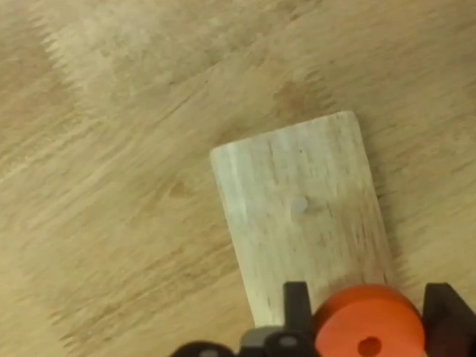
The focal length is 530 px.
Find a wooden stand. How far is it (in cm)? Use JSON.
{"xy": [304, 171], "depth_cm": 17.4}
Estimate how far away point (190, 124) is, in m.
0.199
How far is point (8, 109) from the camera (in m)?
0.201
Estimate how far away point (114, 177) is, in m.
0.202
